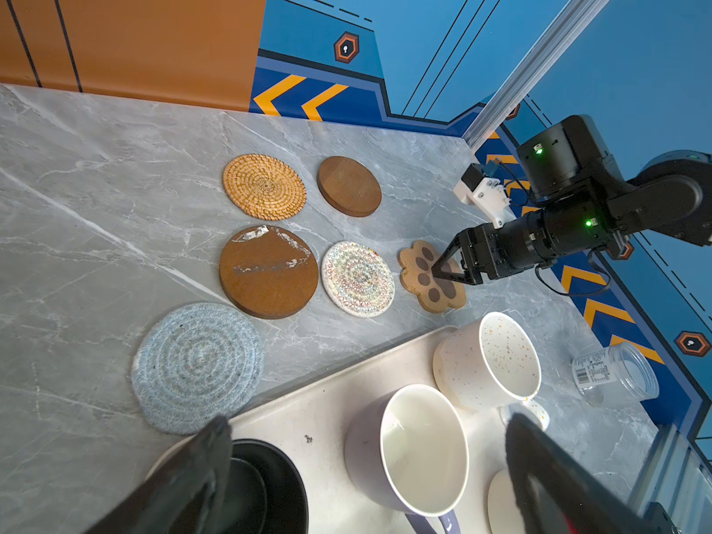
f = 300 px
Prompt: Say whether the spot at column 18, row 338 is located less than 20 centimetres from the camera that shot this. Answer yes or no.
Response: no

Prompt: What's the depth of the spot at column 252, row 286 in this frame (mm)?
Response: 328 millimetres

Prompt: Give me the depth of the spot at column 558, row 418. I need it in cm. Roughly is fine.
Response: 44 centimetres

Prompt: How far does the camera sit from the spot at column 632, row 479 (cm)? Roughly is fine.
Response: 45 centimetres

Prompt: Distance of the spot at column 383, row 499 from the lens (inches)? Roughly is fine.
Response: 10 inches

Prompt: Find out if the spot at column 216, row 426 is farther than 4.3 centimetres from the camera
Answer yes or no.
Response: yes

